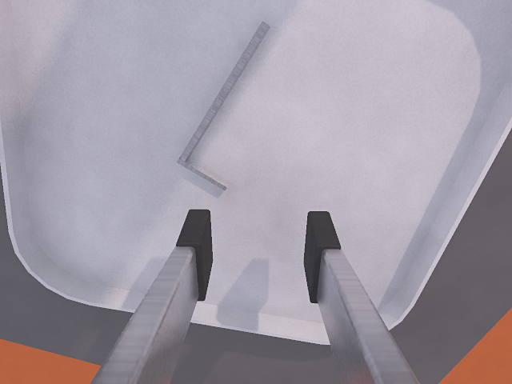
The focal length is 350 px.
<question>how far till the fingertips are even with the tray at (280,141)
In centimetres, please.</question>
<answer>2.0 cm</answer>
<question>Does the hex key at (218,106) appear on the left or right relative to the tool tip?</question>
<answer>left</answer>
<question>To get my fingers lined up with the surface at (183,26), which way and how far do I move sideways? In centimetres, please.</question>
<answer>2.8 cm to the left</answer>
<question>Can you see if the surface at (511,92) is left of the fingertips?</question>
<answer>no</answer>
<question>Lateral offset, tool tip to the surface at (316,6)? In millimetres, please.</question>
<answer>20 mm to the right</answer>
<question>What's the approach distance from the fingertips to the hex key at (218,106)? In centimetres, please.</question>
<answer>1.7 cm</answer>
